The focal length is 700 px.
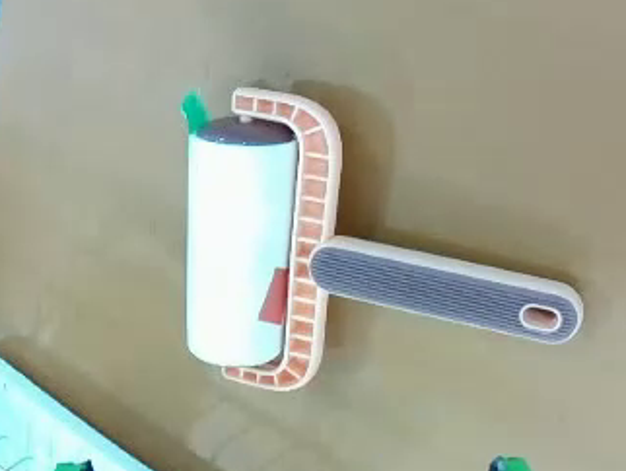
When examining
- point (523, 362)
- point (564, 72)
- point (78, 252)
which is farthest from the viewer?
point (78, 252)

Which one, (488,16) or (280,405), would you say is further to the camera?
(280,405)

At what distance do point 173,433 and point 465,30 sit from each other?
0.982 ft

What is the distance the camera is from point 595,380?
11.62 inches

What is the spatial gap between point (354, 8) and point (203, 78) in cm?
8.5

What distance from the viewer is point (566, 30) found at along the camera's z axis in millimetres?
256

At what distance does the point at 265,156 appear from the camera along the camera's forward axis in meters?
0.270

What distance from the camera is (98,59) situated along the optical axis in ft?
1.166

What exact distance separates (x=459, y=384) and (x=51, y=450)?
260mm

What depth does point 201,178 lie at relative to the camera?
0.280m

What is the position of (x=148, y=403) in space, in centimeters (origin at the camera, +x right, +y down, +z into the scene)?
(-10.5, 10.6, 42.9)

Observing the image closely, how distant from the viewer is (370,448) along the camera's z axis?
1.192 ft

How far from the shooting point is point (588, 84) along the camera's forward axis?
0.259 meters

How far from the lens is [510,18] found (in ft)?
0.867

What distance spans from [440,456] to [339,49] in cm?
20.7

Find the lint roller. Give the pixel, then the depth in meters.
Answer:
(282, 246), 0.290 meters

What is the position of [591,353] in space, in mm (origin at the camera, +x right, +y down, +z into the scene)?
(124, 51, 293)

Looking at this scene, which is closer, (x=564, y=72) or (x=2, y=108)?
(x=564, y=72)
